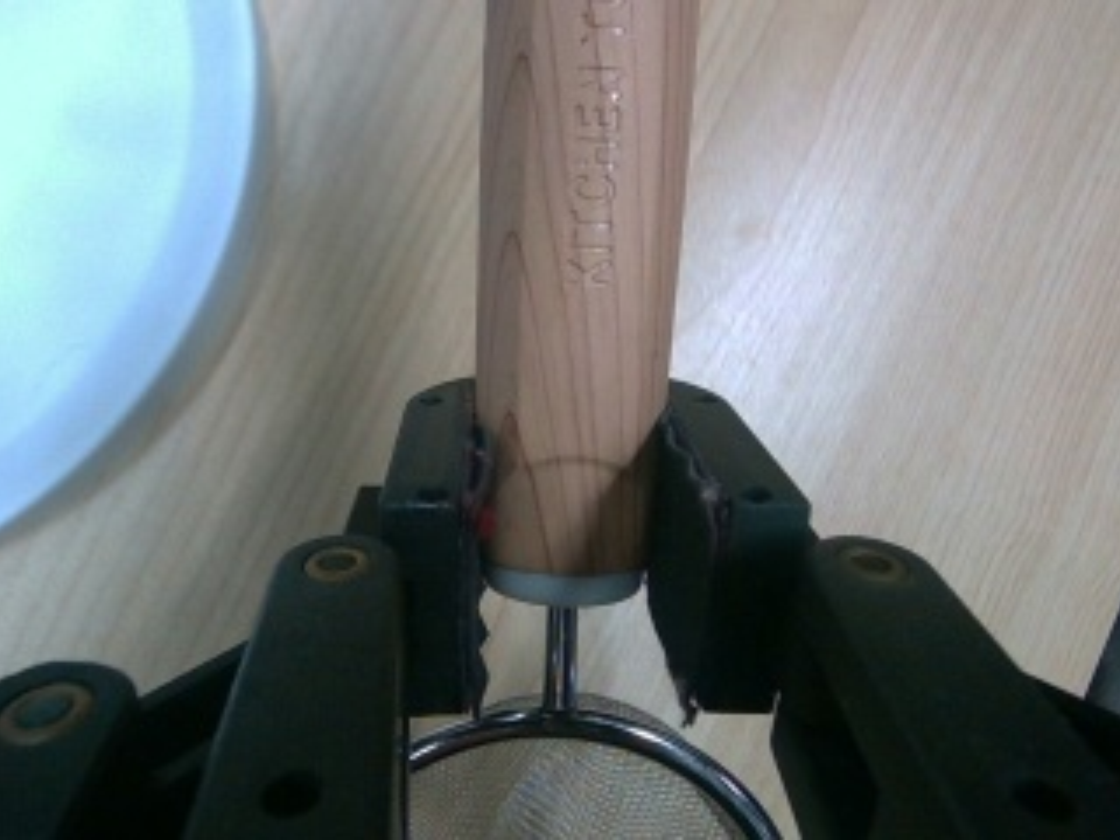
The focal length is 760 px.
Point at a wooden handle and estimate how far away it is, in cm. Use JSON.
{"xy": [589, 61], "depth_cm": 8.5}
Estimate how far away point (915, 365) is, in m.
0.17
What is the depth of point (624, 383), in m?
0.09
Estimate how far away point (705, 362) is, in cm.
16.9
